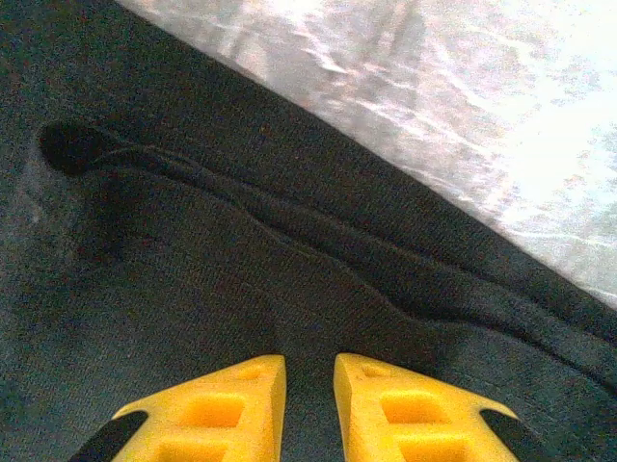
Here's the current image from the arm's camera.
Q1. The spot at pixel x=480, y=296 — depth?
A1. It's 80 millimetres away.

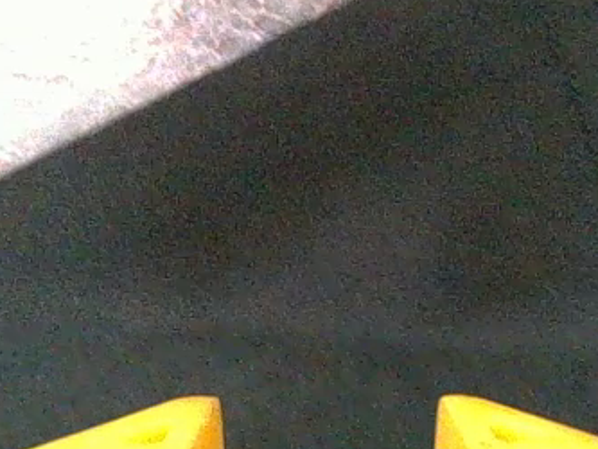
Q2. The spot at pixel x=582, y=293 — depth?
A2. It's 116 millimetres away.

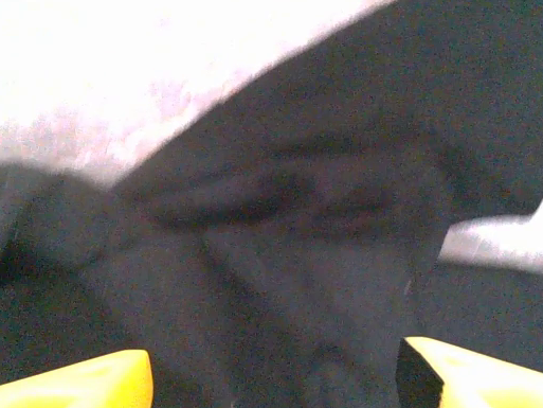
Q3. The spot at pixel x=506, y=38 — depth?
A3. It's 186 millimetres away.

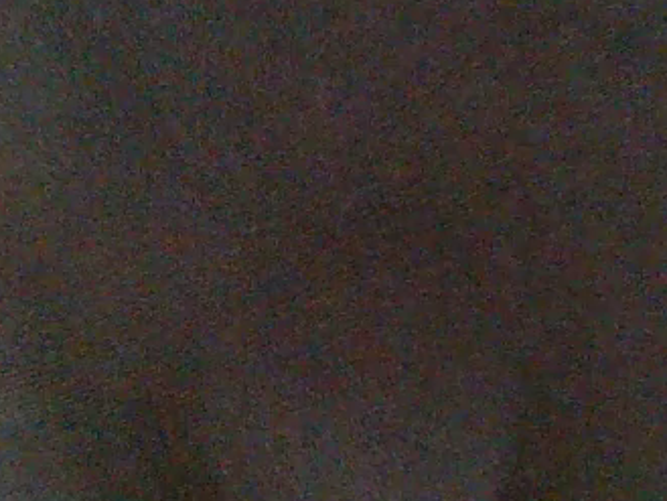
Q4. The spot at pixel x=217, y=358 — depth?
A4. It's 95 millimetres away.

